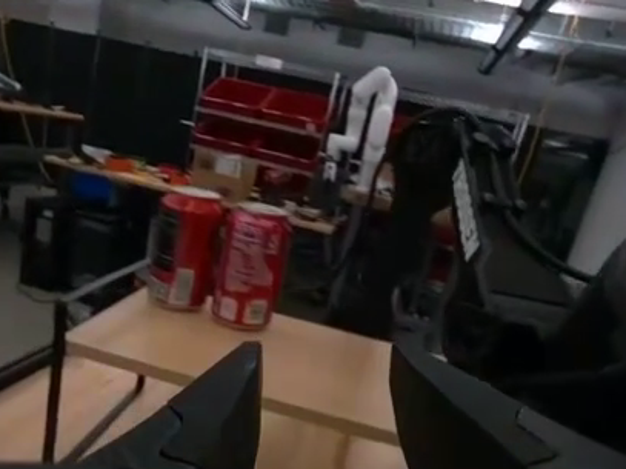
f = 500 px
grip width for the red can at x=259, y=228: 6.4 cm
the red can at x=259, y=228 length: 12.5 cm
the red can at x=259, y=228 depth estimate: 47.7 cm
